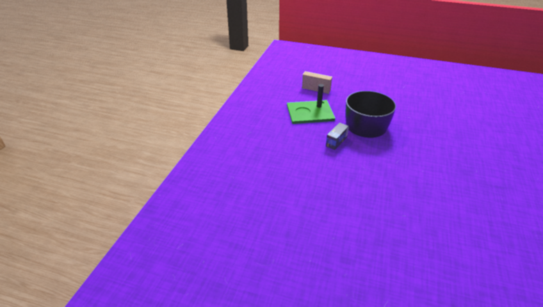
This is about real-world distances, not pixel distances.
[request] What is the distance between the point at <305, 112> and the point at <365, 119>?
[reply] 17 centimeters
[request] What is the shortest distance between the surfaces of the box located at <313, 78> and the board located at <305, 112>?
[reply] 5 centimeters
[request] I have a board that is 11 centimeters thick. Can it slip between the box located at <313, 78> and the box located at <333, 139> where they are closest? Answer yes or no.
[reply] yes
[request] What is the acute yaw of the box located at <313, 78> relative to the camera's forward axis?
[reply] 67°
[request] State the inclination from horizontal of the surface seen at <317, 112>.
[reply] 0°
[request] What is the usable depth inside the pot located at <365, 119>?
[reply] 6 centimeters
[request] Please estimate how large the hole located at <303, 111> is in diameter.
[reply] 4 centimeters
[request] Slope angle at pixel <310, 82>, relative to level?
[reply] 90°
